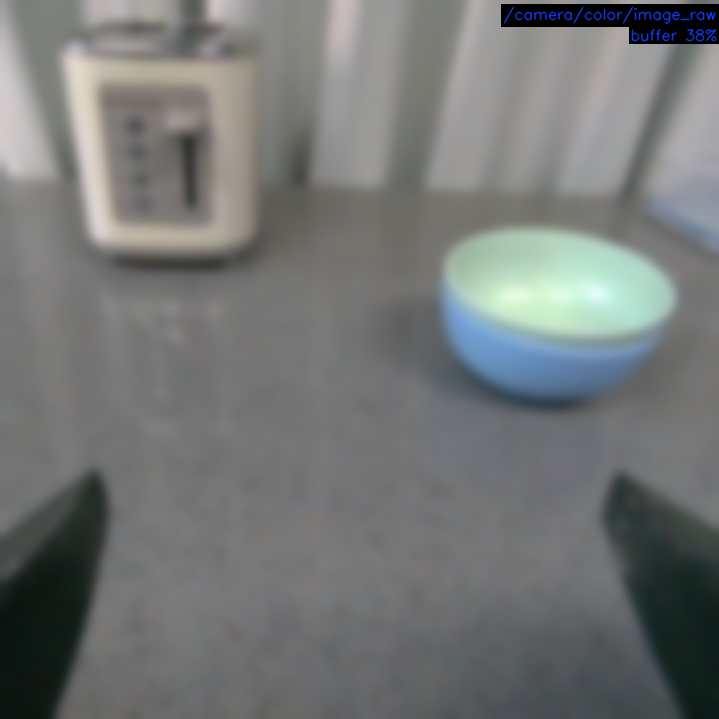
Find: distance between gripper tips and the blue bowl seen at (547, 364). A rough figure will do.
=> about 263 millimetres
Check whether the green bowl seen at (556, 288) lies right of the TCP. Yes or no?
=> yes
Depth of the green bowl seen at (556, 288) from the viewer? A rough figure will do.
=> about 423 millimetres
